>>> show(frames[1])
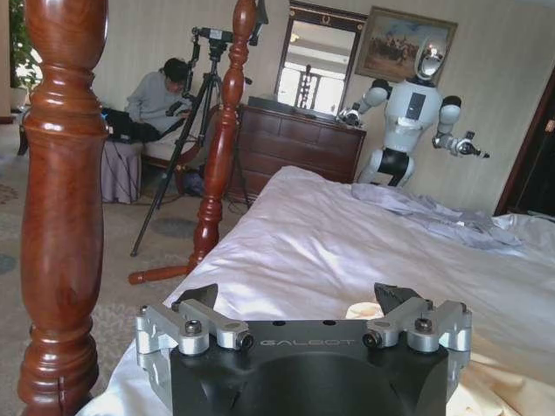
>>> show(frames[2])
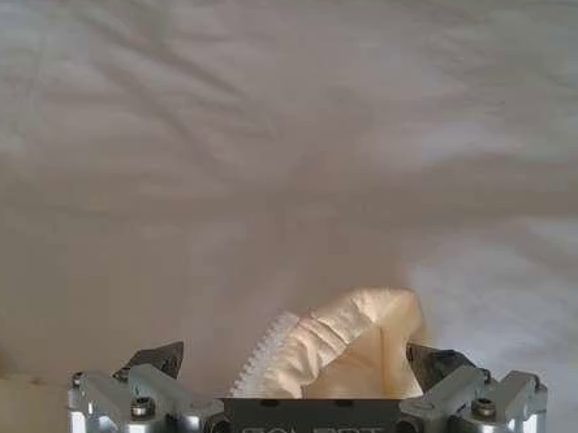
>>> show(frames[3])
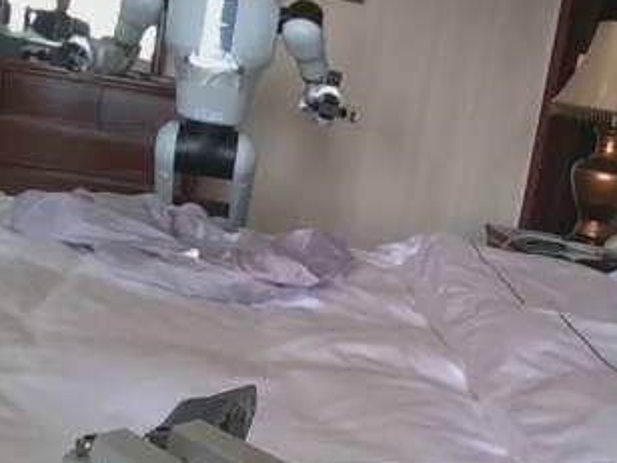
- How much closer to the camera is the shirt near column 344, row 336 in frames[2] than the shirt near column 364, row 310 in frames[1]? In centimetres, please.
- 26.7 cm
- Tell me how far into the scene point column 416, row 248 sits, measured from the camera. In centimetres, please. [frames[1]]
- approx. 91.0 cm
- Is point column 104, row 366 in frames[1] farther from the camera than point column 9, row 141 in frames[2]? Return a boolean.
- true
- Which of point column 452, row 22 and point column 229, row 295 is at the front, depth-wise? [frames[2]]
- point column 229, row 295
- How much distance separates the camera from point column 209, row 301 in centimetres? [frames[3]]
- approx. 119.1 cm
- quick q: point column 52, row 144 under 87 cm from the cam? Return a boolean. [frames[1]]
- true
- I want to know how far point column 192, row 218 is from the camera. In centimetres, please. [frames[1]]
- approx. 257.8 cm
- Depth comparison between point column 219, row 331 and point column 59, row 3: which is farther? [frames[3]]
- point column 59, row 3
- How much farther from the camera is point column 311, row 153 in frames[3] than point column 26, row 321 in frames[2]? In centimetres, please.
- 349.9 cm
